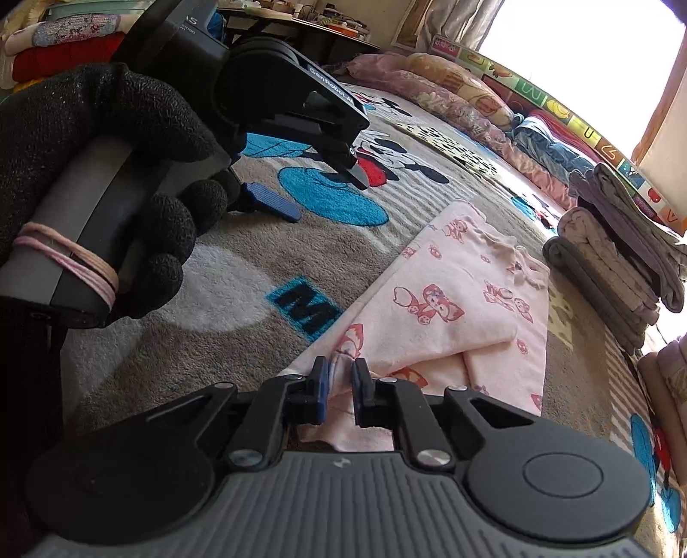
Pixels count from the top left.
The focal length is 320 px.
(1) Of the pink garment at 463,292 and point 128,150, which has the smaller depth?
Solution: point 128,150
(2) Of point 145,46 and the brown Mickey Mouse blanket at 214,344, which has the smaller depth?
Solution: point 145,46
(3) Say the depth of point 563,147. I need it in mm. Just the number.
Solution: 963
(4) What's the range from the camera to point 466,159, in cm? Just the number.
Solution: 72.7
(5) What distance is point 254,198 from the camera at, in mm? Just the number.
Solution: 219
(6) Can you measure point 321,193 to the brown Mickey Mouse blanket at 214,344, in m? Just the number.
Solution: 0.191
